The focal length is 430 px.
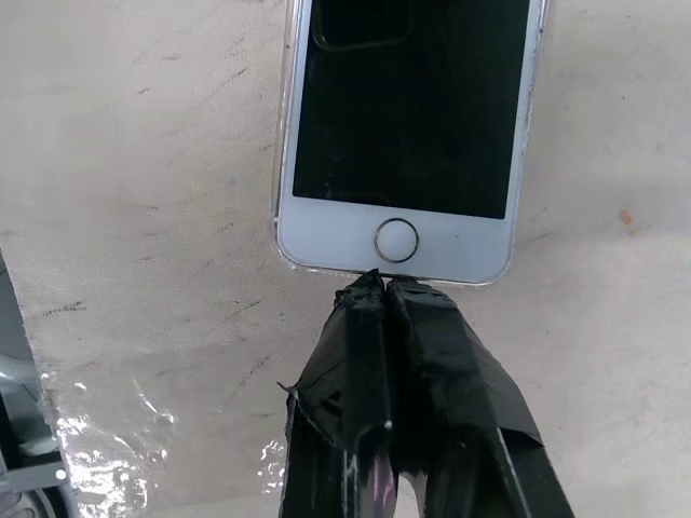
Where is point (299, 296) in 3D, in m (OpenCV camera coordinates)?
(-0.011, 0.010, 0.118)

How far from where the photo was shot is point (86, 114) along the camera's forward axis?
0.111 metres

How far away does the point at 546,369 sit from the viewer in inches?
4.85

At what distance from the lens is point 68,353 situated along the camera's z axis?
121 mm

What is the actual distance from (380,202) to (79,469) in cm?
11.8

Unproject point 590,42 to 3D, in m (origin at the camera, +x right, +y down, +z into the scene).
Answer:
(0.066, -0.057, 0.111)

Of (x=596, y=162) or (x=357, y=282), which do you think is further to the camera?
(x=596, y=162)

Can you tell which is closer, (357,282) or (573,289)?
(357,282)

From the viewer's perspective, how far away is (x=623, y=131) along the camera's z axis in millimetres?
115

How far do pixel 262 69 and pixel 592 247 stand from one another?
0.102 metres

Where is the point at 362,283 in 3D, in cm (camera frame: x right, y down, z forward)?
(0.5, 0.5, 8.8)

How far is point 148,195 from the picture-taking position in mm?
115

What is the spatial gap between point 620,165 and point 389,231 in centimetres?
6.9

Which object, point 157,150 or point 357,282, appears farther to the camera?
point 157,150

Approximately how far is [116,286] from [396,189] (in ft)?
0.266

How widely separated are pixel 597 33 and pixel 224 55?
3.85 inches

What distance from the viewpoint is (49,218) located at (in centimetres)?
11.5

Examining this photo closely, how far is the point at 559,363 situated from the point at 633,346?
0.022m

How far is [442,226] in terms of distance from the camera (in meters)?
0.104

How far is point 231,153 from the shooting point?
11.3 centimetres

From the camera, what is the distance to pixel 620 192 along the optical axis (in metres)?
0.117
